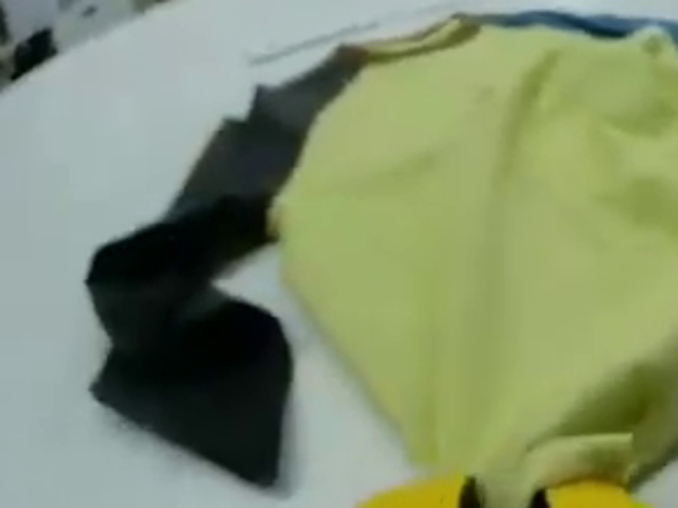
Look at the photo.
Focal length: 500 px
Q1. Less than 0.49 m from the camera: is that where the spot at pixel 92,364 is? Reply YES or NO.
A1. YES.

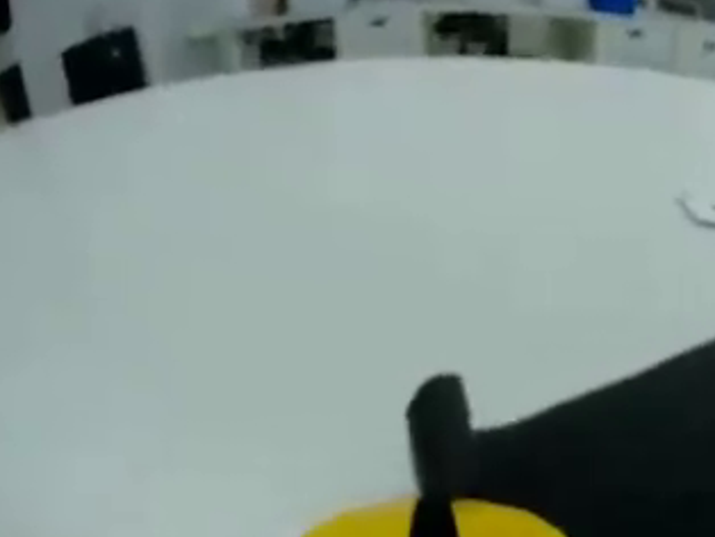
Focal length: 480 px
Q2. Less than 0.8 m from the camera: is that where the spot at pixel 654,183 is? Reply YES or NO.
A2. YES.

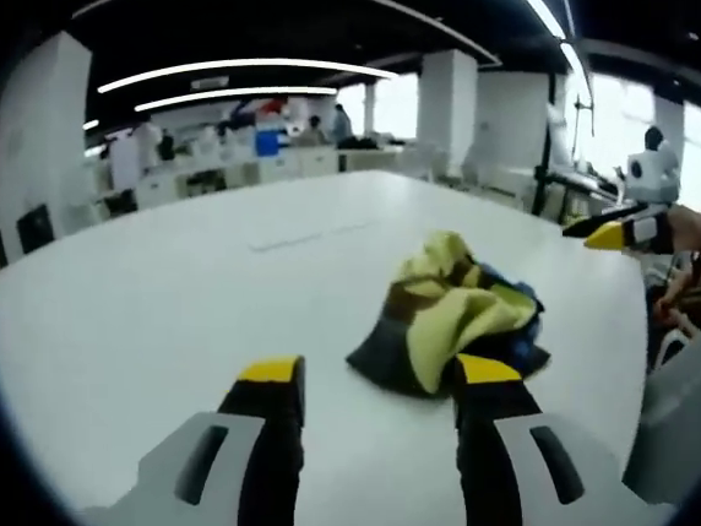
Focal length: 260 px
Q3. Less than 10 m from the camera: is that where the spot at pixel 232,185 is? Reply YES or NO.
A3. YES.

